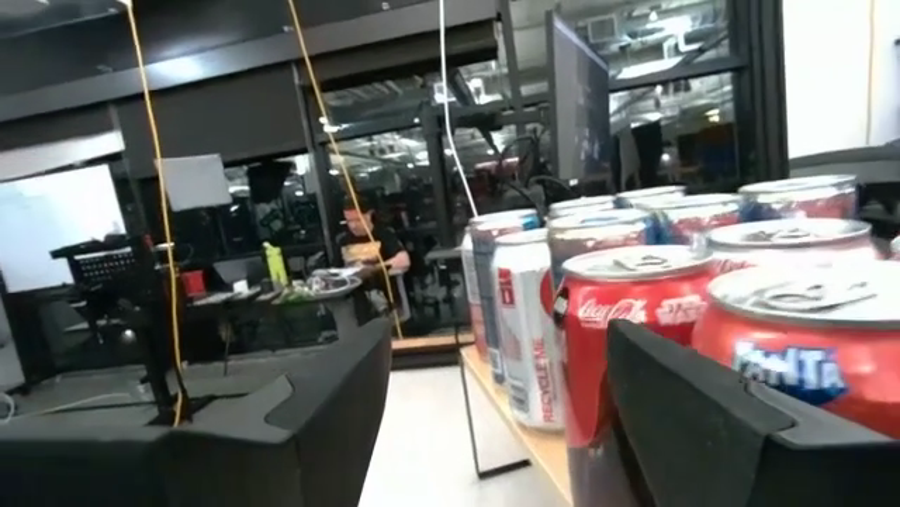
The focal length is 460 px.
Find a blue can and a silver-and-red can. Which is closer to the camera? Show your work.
Blue can: pixel (813, 196), depth ≈ 22.9 cm
Silver-and-red can: pixel (523, 295), depth ≈ 26.9 cm
Compare the depths: 22.9 < 26.9
Closer: blue can
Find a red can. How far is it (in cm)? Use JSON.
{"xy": [798, 326], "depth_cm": 9.5}
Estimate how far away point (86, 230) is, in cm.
357.8
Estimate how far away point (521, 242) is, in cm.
27.8
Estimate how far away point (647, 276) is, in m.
0.15
